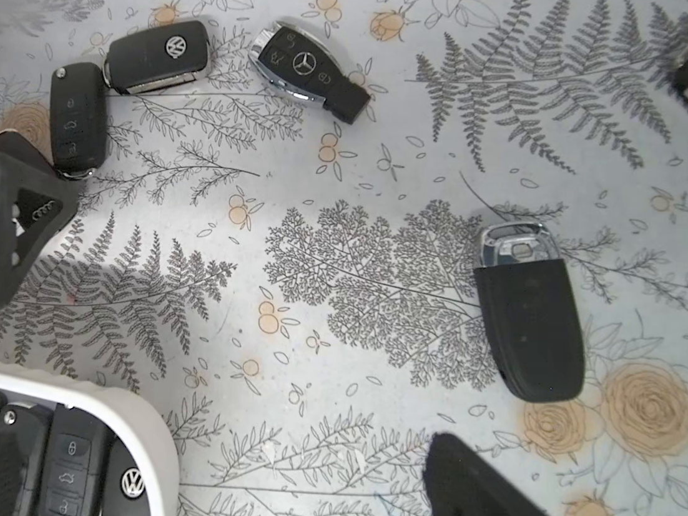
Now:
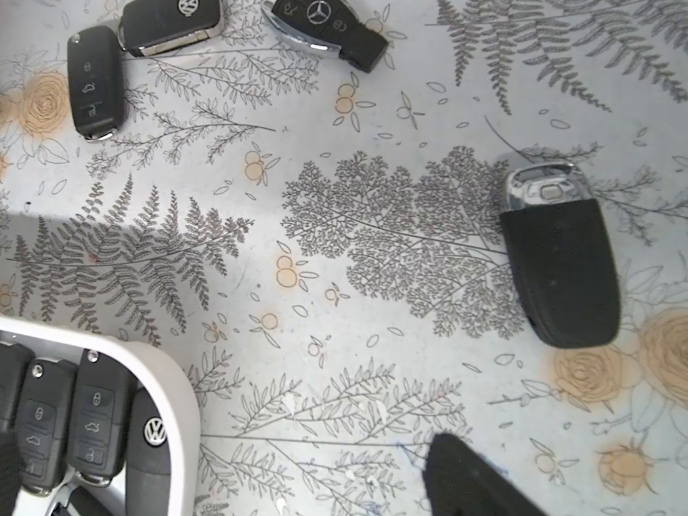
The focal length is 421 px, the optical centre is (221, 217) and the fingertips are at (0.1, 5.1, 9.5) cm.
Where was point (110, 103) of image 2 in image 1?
[93, 141]
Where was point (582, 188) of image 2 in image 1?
[550, 247]
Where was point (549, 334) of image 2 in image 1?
[519, 387]
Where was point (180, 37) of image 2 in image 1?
[167, 78]
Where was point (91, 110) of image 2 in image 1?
[72, 146]
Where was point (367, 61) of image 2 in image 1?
[350, 113]
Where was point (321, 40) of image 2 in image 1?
[305, 91]
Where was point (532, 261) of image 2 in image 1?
[504, 317]
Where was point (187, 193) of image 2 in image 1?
[170, 235]
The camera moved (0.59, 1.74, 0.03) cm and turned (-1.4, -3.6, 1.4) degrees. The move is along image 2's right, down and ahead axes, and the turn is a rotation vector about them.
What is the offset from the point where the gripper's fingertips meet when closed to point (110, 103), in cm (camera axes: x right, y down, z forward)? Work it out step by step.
Same point in image 1: (93, 141)
Lens distortion: small, but non-square pixels can throw off triangulation
Depth by eye ≈ 25.8 cm
Right of the camera ≈ -6.8 cm
Down from the camera ≈ -6.5 cm
From the fingertips = (right, down, depth) - fingertips = (-6.8, -6.5, 25.8) - (0.1, 5.1, 9.5) = (-6.9, -11.6, 16.3) cm
If I closed now, would that point be between the fingertips? no
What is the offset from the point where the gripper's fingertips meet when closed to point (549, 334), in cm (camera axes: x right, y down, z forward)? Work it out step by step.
Same point in image 1: (519, 387)
Lens distortion: small, but non-square pixels can throw off triangulation
Depth by eye ≈ 18.9 cm
Right of the camera ≈ 14.8 cm
Down from the camera ≈ 4.9 cm
From the fingertips = (right, down, depth) - fingertips = (14.8, 4.9, 18.9) - (0.1, 5.1, 9.5) = (14.7, -0.2, 9.4) cm
If I closed now, would that point be between the fingertips? no
